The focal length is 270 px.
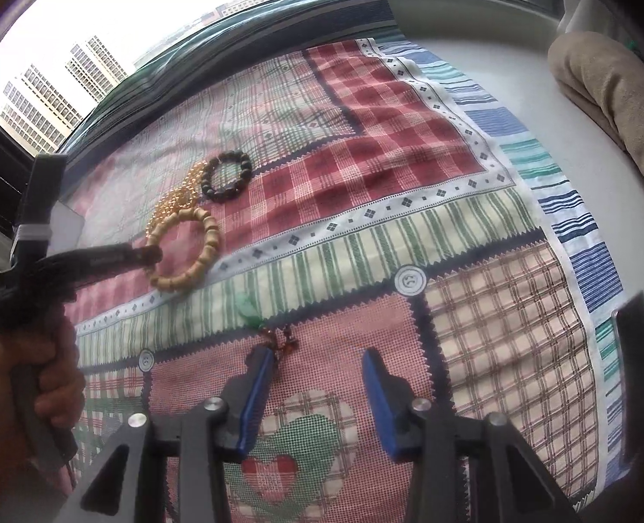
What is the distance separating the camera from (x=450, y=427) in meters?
0.061

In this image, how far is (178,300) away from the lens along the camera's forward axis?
21.9 cm

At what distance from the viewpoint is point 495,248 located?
0.172 m

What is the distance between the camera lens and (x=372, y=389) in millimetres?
96

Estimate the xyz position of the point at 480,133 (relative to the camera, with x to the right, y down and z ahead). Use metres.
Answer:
(0.167, -0.140, 0.221)

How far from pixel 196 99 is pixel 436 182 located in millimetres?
462

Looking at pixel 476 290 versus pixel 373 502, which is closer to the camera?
pixel 373 502

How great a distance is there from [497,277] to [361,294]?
0.340 ft

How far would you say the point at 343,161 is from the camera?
0.792 ft

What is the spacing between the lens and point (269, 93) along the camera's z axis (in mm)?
348

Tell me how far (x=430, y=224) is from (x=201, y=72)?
1.721 ft

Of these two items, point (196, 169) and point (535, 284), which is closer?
point (535, 284)

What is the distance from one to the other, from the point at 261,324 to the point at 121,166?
1.607 ft

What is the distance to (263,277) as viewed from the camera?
0.680 feet

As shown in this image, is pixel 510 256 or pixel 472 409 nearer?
pixel 472 409

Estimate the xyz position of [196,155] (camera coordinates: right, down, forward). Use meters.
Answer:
(-0.175, -0.153, 0.323)

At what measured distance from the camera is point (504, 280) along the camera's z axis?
0.161m
